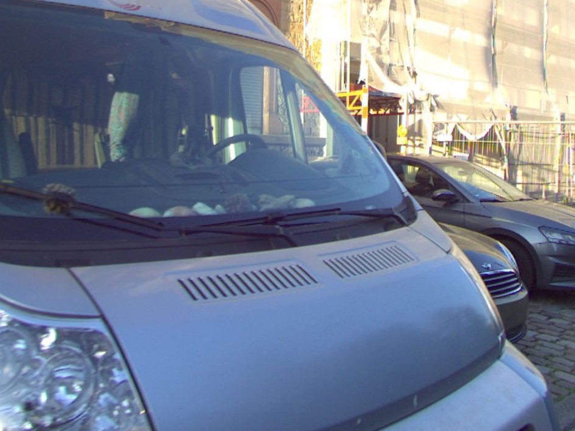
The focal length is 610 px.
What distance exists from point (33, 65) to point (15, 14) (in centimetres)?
199

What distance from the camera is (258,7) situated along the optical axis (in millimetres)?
2898

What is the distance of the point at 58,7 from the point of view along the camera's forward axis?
6.37ft

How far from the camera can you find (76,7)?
6.59 feet

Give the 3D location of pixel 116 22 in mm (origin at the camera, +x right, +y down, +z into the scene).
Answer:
(-619, -663, 2105)

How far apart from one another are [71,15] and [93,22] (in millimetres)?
91

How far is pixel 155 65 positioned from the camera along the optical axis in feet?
10.0

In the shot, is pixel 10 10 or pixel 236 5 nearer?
pixel 10 10

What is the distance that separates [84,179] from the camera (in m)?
1.57

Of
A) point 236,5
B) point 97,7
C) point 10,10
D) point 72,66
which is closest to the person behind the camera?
point 10,10

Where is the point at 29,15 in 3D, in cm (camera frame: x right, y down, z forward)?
(-87, -64, 195)

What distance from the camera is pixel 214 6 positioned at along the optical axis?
253 centimetres

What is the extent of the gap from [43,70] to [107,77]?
2.36 meters

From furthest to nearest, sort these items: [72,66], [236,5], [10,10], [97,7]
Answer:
[72,66] → [236,5] → [97,7] → [10,10]

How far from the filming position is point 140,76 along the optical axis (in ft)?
9.76

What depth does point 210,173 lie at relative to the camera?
203cm

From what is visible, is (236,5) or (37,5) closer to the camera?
(37,5)

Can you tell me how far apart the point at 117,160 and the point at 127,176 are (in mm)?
92

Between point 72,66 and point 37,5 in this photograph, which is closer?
point 37,5

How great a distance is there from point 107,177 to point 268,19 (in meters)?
1.80

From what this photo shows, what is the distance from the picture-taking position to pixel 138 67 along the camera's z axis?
301 centimetres

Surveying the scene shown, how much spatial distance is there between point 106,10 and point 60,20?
0.61 feet

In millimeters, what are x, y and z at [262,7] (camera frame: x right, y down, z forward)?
(-126, -986, 2931)
